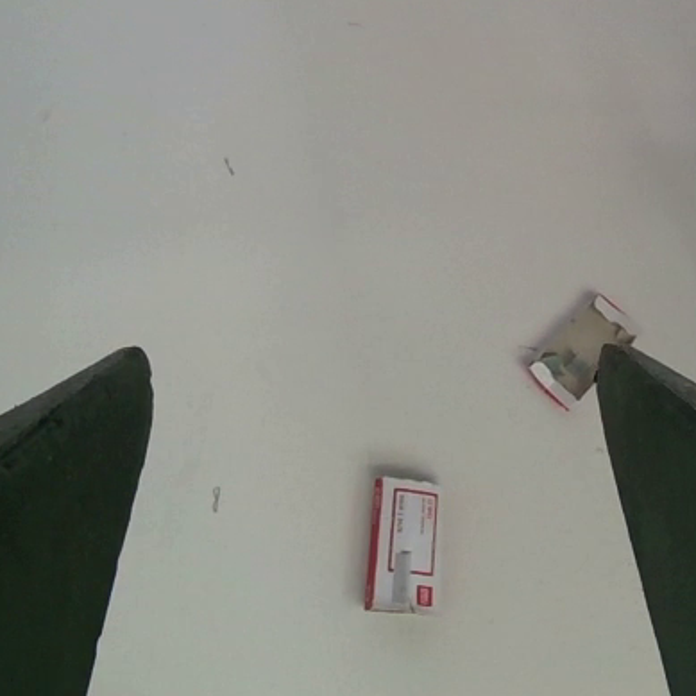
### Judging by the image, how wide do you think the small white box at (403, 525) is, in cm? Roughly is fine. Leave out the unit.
4

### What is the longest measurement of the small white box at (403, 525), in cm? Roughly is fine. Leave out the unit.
7

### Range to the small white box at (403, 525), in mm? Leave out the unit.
409

